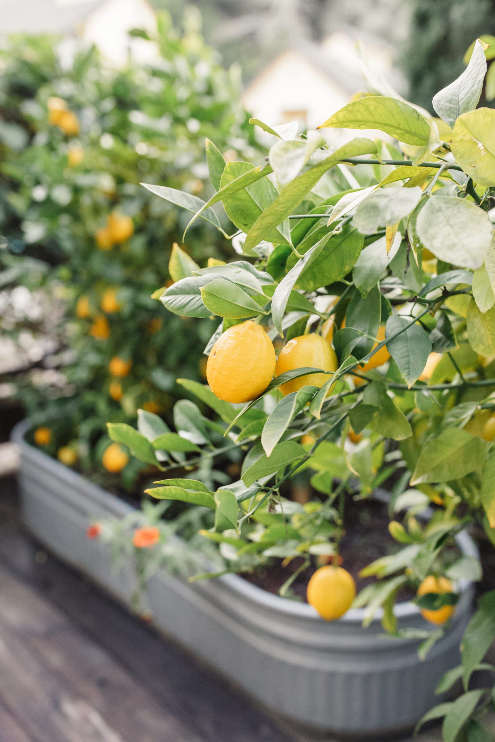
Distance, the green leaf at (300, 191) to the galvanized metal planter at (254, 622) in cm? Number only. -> 126.3
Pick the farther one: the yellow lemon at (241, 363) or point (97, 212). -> point (97, 212)
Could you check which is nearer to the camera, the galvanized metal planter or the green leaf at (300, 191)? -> green leaf
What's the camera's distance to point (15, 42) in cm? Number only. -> 238.5
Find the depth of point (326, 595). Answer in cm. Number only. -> 112.2
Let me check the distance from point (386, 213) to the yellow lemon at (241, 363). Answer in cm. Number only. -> 18.6
